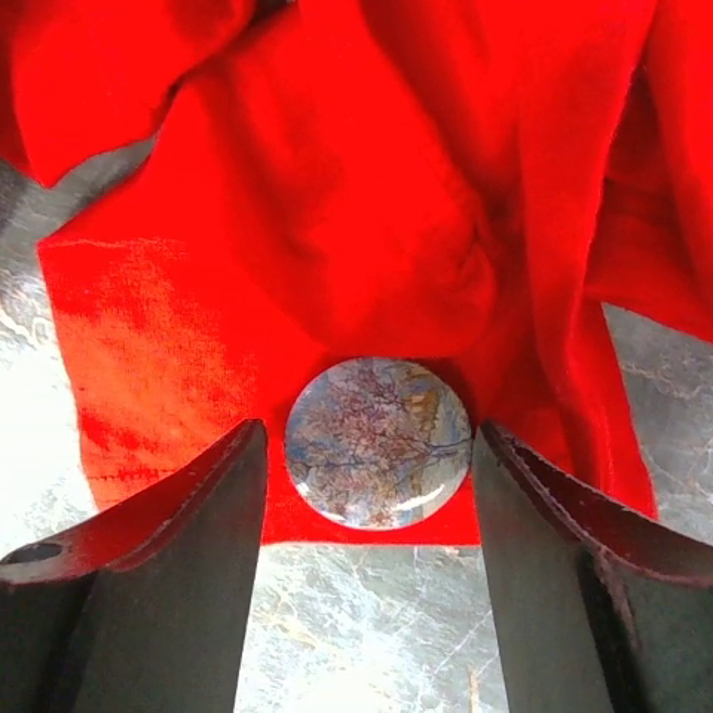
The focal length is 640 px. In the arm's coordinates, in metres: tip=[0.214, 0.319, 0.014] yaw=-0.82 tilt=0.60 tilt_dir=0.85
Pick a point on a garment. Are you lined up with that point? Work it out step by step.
Garment: pixel (441, 174)
Where the gripper would land if lowered straight down: (368, 431)
Offset right in the picture ~ 0.014 m
Offset up in the picture ~ 0.058 m
Picture right, in the arm's axes = (cos(yaw), sin(yaw)) = (cos(-0.82), sin(-0.82)) = (0.682, -0.731)
Picture up, in the arm's axes = (-sin(yaw), cos(yaw)) = (0.731, 0.682)
Move = offset right * picture right + offset up * picture up = 0.014 * (0.682, -0.731) + 0.058 * (0.731, 0.682) = (0.052, 0.029) m
New position = tip + move = (0.214, 0.319) + (0.052, 0.029) = (0.266, 0.348) m
Distance to move = sqrt(0.052**2 + 0.029**2) = 0.060 m
Lined up (within 0.02 m)? 0.060 >= 0.02, so no
